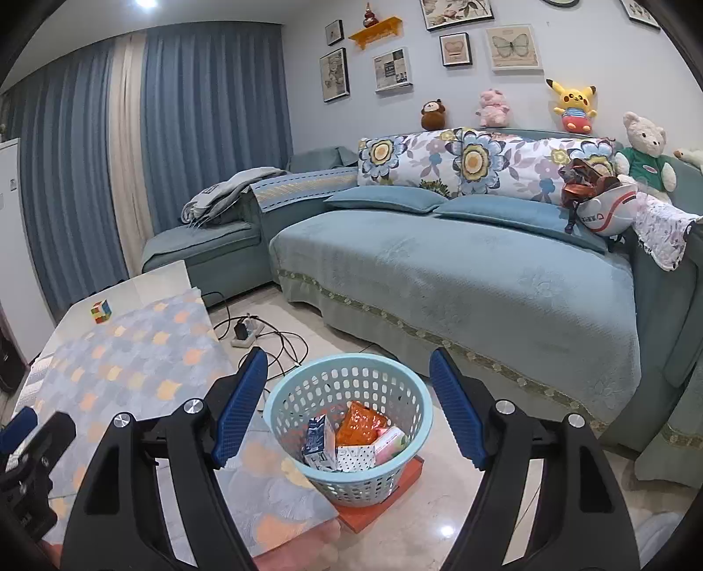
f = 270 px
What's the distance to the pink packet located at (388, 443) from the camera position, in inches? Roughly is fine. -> Approximately 17 in
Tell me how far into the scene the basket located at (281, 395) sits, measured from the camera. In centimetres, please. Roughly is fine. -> Approximately 44 cm
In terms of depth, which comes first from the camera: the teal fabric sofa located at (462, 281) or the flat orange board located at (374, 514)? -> The flat orange board
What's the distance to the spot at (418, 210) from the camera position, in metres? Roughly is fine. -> Approximately 1.07 m
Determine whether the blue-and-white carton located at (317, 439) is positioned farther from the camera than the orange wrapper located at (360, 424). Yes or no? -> No
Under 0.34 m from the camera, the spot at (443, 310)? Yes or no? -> No
